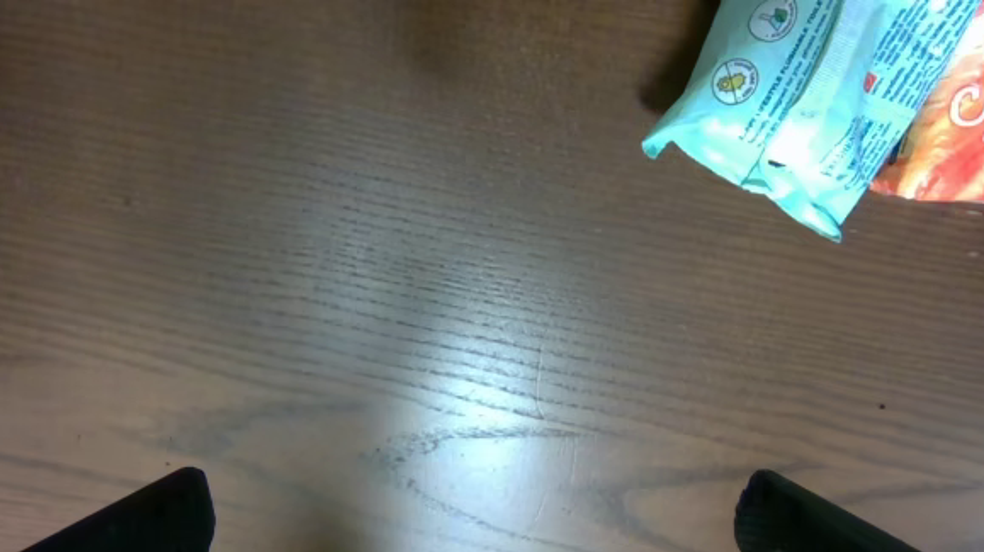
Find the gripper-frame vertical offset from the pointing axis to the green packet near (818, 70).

Shift 0.064 m up.

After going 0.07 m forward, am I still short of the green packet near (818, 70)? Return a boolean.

True

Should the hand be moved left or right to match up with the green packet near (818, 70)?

The green packet near (818, 70)? right.

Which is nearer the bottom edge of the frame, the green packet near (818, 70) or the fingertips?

The fingertips are nearer the bottom of the frame than the green packet near (818, 70).

